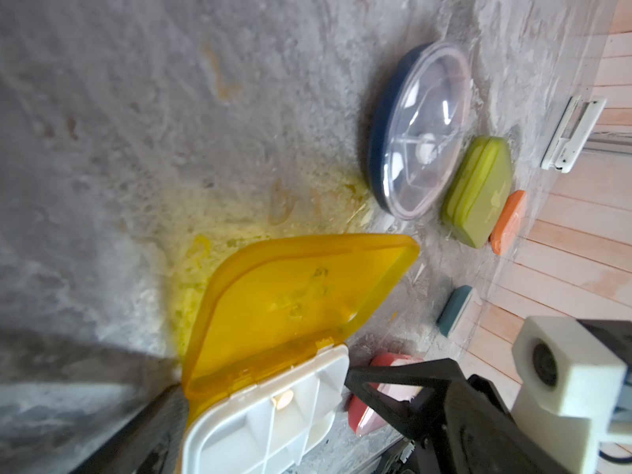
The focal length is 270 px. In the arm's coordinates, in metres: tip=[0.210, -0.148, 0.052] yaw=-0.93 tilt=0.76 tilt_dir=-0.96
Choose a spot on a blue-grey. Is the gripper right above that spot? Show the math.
Blue-grey: at (454, 310)
Where the gripper would land: (261, 335)
Gap right in the image: about 0.247 m
Gap up in the image: about -0.128 m, after correcting for the viewing angle (in raw pixels, the point is above the landing spot)
Image right, in the arm's axes = (cos(yaw), sin(yaw)) = (cos(-0.93), sin(-0.93)) = (0.598, -0.802)
Image up, in the arm's axes = (-sin(yaw), cos(yaw)) = (0.802, 0.598)
Move = gap right * image right + gap up * image up = 0.247 * (0.598, -0.802) + (-0.128) * (0.802, 0.598) = (0.045, -0.275) m
Target = tip + move = (0.210, -0.148) + (0.045, -0.275) = (0.255, -0.423) m
Length of the move = sqrt(0.045^2 + (-0.275)^2) = 0.279 m
Lined up (within 0.02 m)? 0.279 >= 0.02, so no
